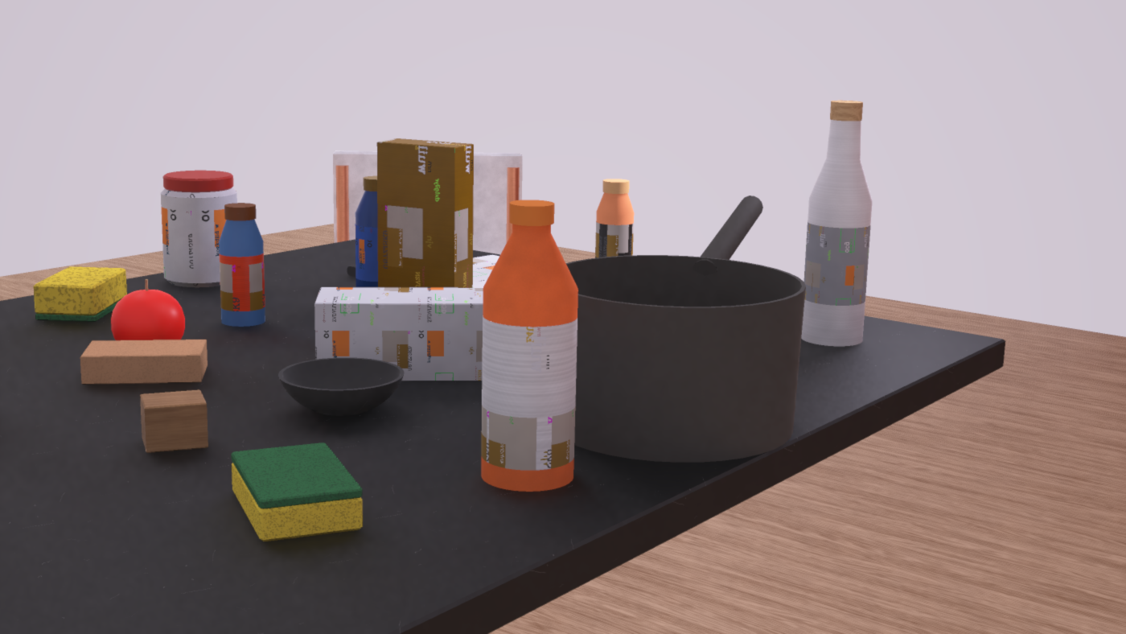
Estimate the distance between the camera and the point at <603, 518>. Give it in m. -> ~0.93m
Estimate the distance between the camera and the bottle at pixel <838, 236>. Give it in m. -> ~1.37m
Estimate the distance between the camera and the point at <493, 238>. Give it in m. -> ~3.27m
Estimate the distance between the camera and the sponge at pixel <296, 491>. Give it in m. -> ~0.89m
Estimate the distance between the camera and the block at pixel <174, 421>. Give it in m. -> ~1.04m
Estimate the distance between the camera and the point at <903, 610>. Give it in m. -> ~2.94m
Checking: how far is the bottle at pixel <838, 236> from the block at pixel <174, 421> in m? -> ~0.65m
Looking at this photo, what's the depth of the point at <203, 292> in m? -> ~1.56m
